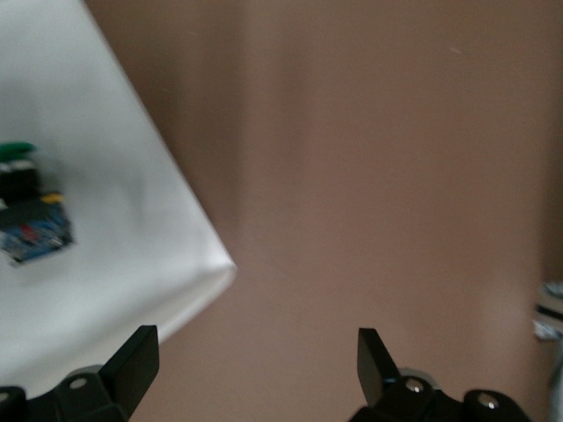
Operator: Need depth of pixel x=258, y=298 from the camera.
Robot: Roughly 36.5 cm.
Operator: What's the depth to the button located at x=18, y=163?
Robot: It's roughly 24.7 cm from the lens.
Operator: how far away is pixel x=426, y=407 from the camera in this shot
Robot: That's 9.5 cm.
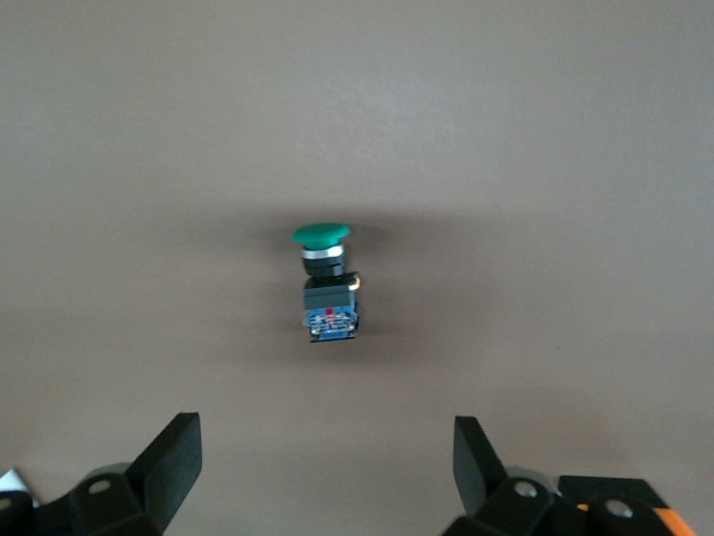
Operator: Need depth of pixel x=283, y=104 from the camera.
Robot: Roughly 29.0 cm.
Operator: What's the depth to pixel x=365, y=452?
Robot: It's roughly 34.9 cm from the lens.
Operator: how far away is the button located at x=327, y=285 from the camera in this shot
Robot: That's 29.0 cm.
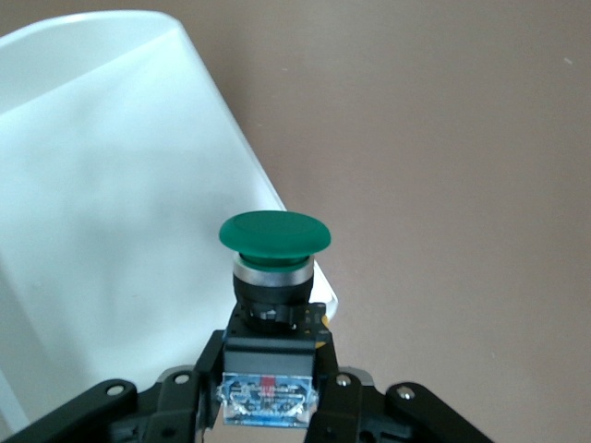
Operator: Need depth of pixel x=538, y=245 from the camera.
Robot: Roughly 36.8 cm.
Operator: What's the depth to the green cap located at x=275, y=233?
Robot: It's roughly 12.4 cm from the lens.
Operator: how far away is the button located at x=273, y=305 from the camera in this shot
Robot: That's 12.2 cm.
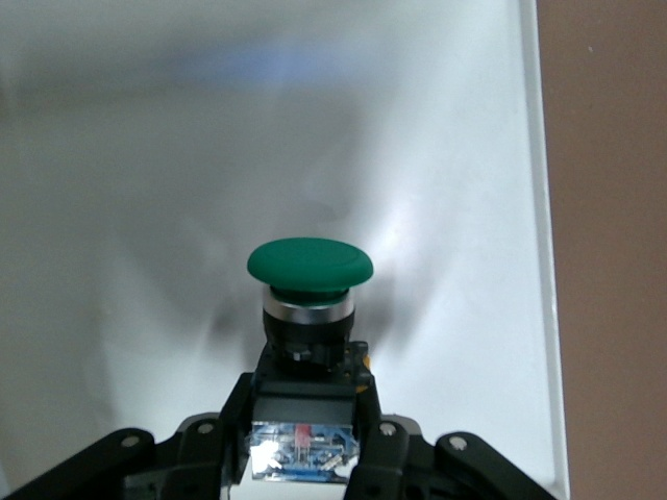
Operator: Need depth of the button located at x=312, y=266 from the camera.
Robot: Roughly 12.2 cm.
Operator: What's the depth to pixel x=584, y=209?
Robot: It's roughly 24.2 cm from the lens.
Operator: how far away is pixel x=109, y=294 from the camera in this shot
Robot: That's 19.6 cm.
